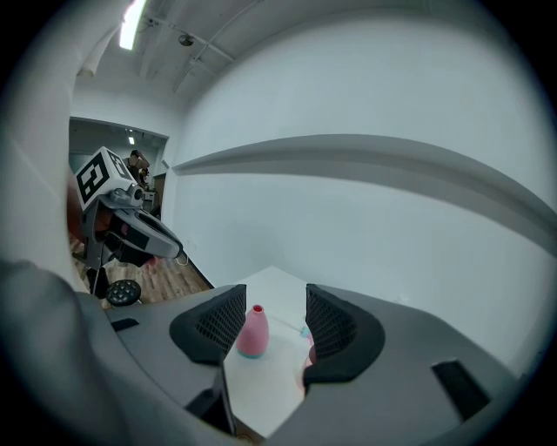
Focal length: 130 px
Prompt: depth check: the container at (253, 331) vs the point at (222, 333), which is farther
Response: Of the two, the container at (253, 331) and the point at (222, 333), the farther is the container at (253, 331).

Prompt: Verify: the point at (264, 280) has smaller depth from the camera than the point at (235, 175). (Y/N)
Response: Y

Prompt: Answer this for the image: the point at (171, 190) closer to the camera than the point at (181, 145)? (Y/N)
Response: N

